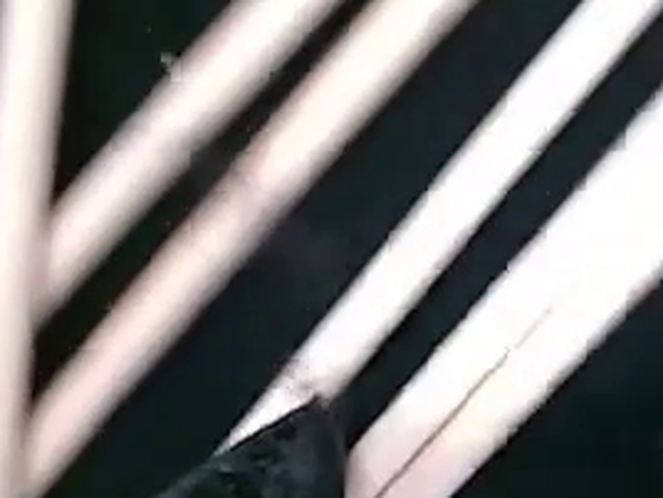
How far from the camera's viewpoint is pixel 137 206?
5.10 inches

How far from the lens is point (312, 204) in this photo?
0.13 metres

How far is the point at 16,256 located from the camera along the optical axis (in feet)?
0.43

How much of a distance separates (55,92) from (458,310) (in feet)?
0.17

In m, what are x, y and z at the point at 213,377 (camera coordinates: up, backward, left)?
(-0.015, -0.134, 0.014)

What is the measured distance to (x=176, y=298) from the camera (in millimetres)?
132

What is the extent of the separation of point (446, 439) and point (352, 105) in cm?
4.1

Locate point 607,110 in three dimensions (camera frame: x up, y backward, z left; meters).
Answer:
(0.015, -0.119, -0.030)

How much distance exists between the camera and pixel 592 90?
11.9 cm

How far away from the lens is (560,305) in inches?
4.94

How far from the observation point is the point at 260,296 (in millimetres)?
130

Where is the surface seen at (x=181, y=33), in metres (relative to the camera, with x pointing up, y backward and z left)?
(0.023, -0.124, 0.016)

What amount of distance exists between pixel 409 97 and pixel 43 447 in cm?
6.2

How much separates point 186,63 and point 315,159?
17mm

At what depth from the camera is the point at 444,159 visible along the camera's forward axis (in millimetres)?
123

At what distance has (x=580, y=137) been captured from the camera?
12.0cm

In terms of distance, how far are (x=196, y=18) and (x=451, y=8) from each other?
0.03 meters
